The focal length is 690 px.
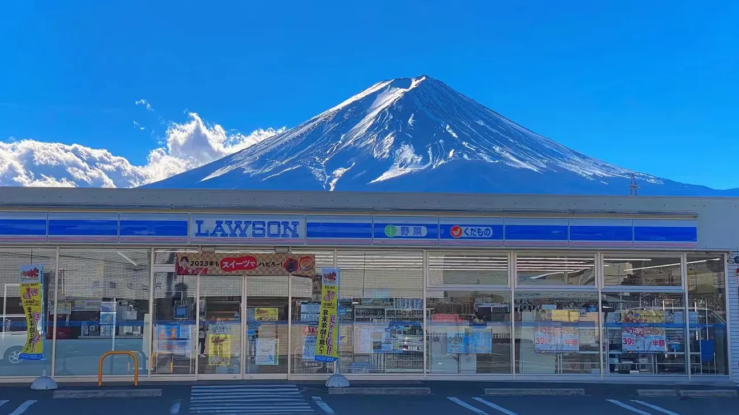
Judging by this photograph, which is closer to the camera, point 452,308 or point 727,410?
point 727,410

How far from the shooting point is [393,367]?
13008 mm

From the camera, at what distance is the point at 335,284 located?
40.0 feet

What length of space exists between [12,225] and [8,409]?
3678 millimetres

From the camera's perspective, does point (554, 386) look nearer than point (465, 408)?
No

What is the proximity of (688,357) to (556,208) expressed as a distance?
3.95 metres

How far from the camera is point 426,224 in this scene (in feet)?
41.1

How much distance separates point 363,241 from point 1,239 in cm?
623

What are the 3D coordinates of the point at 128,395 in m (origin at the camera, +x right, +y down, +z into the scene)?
(-3.73, 2.91, 10.66)

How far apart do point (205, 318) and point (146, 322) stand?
3.41ft

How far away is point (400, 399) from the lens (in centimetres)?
1074

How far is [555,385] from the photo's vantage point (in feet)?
41.1

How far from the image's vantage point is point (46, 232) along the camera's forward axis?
1195cm

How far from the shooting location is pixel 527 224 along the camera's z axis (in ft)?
41.5

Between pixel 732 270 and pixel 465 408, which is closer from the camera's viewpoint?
pixel 465 408

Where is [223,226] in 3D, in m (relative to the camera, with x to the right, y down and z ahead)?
(-2.59, 0.34, 12.23)

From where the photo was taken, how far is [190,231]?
12.2 m

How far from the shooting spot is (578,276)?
13.3m

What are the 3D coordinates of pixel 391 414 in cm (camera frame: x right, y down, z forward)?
(30, 280, 934)

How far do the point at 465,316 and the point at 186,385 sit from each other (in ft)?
17.2

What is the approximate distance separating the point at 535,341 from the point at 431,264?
2.51 meters
